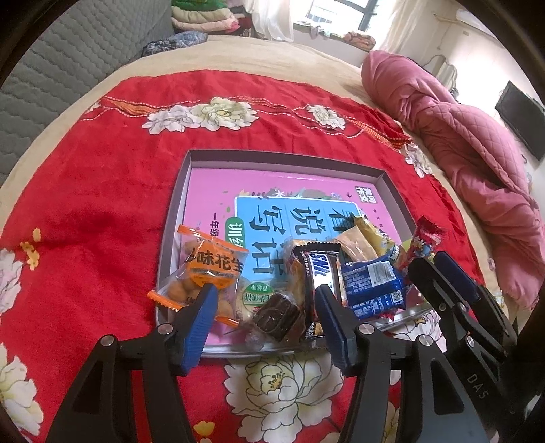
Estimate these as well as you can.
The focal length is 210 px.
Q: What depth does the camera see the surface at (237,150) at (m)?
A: 0.249 m
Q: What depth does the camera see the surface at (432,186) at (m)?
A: 0.405 m
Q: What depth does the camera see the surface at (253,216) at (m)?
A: 0.233 m
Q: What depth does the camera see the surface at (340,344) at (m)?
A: 0.071 m
